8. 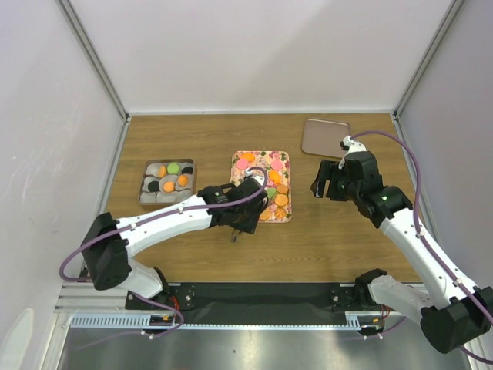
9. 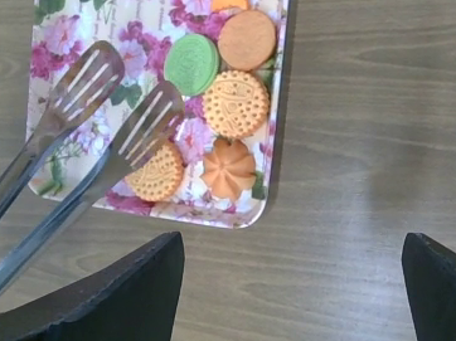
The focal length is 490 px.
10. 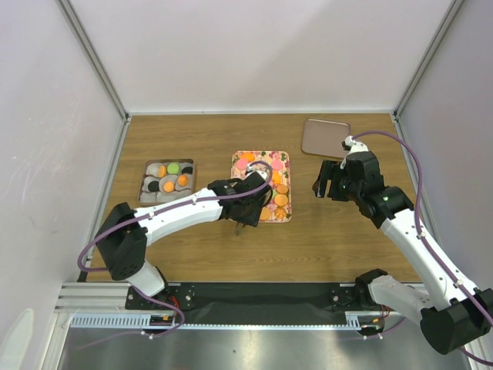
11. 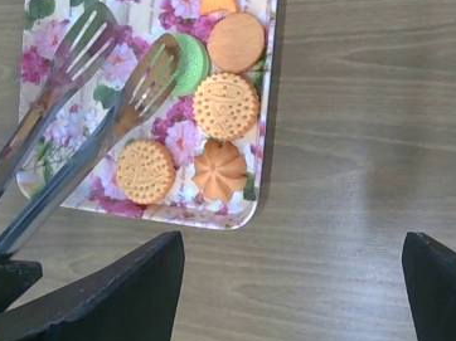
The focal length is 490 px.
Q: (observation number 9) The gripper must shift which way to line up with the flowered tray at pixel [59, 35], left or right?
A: left
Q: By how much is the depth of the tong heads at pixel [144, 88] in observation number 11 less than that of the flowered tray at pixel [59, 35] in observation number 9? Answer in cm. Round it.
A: 7
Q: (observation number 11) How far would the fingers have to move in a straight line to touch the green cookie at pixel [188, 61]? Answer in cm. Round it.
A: 24
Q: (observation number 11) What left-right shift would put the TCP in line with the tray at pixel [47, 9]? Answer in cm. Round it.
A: left by 20
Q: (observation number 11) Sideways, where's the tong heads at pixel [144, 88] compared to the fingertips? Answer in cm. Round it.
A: left by 10
